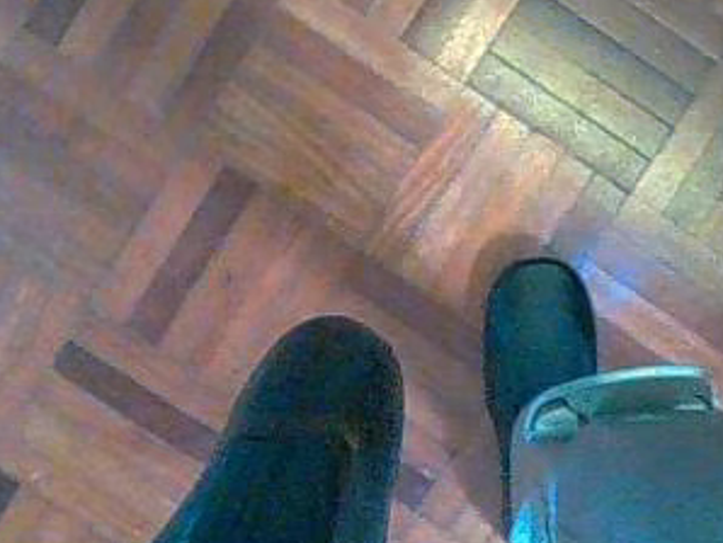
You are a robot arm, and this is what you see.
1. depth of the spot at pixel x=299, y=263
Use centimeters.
It's about 65.5 cm away.
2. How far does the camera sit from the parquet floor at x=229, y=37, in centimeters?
The camera is 65.3 cm from the parquet floor at x=229, y=37.
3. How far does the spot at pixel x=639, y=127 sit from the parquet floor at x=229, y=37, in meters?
~0.265 m
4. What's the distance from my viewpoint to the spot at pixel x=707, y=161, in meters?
The depth is 0.617 m.
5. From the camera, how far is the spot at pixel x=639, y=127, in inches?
The camera is 24.5 in from the spot at pixel x=639, y=127.
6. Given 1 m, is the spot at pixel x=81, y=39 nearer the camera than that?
Yes
